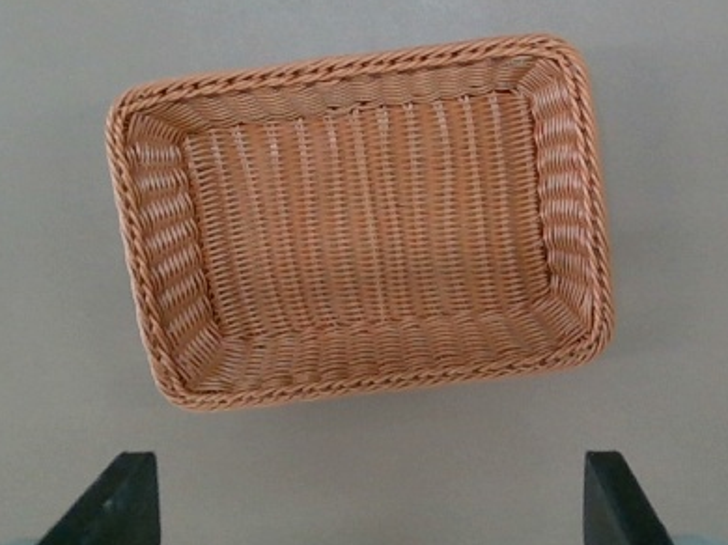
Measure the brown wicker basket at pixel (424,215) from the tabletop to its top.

As it sits, the brown wicker basket at pixel (424,215) is 7.6 cm tall.

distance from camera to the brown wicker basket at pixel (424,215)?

Along the camera's viewing axis, the brown wicker basket at pixel (424,215) is 56.8 cm out.

